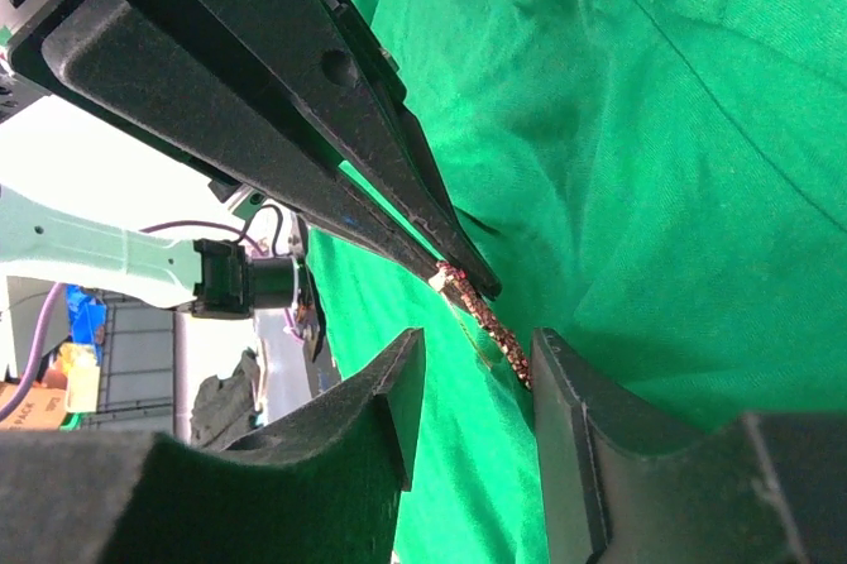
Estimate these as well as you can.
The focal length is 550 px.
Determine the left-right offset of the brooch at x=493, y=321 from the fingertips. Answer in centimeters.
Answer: right: 0.5
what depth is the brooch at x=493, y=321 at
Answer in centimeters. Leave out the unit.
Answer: 15.6
